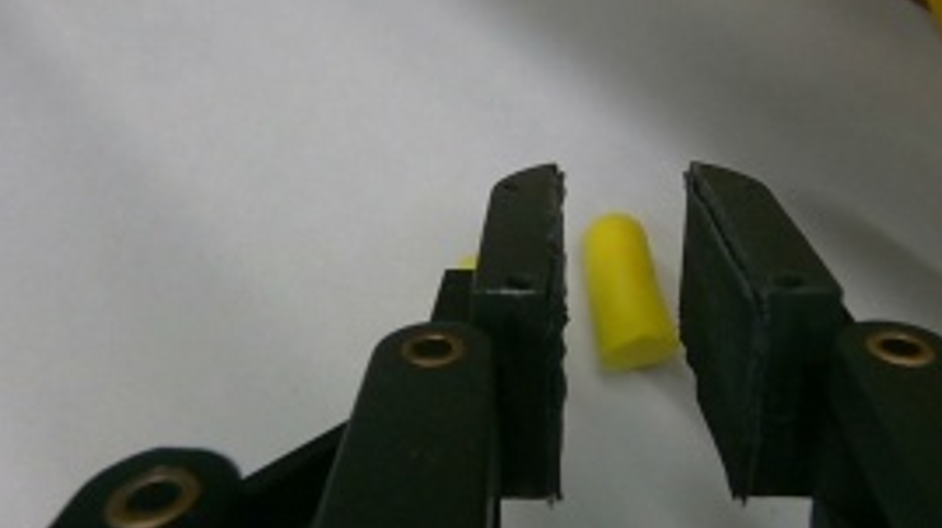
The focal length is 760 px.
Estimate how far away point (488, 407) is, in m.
0.062
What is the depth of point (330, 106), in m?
0.143
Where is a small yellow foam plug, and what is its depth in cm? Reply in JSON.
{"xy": [628, 312], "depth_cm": 10.8}
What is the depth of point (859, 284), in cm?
12.2
